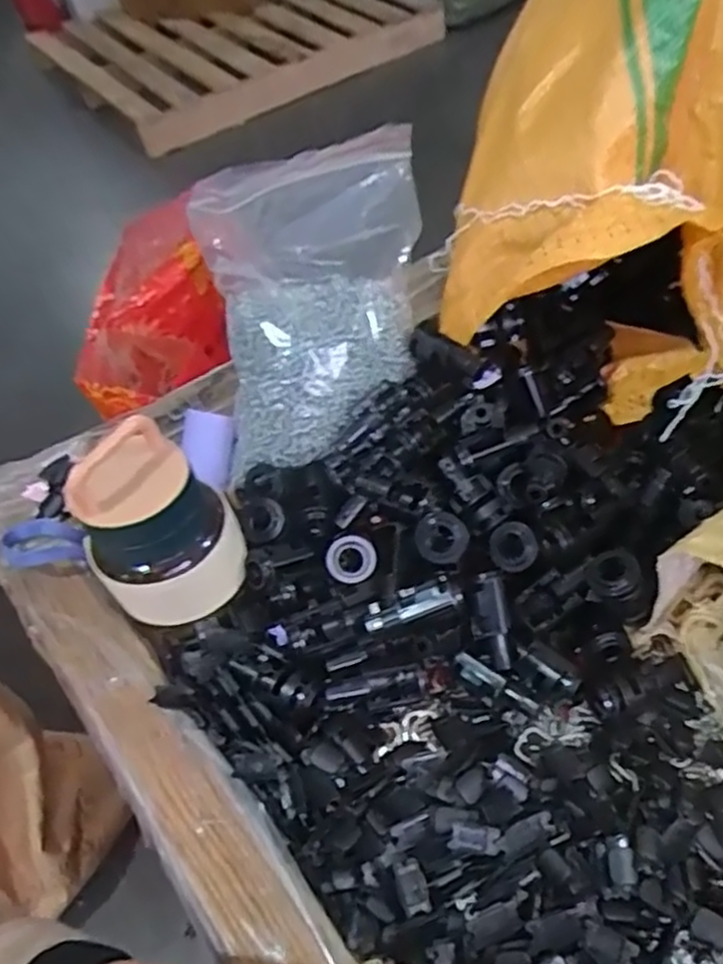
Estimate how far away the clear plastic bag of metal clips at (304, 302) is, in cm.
42.9
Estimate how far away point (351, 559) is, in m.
0.408
